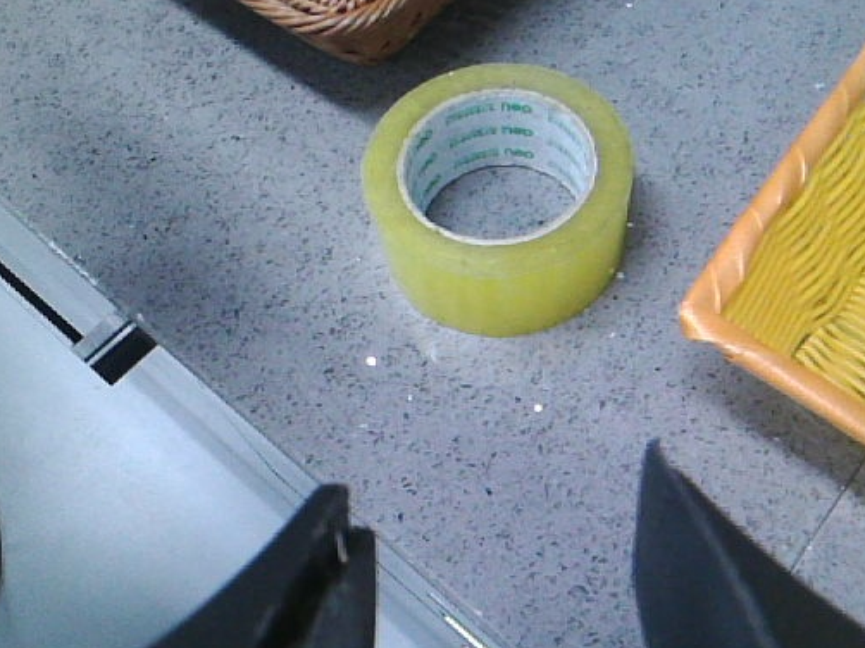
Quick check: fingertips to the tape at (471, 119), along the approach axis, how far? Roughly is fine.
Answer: around 11 inches
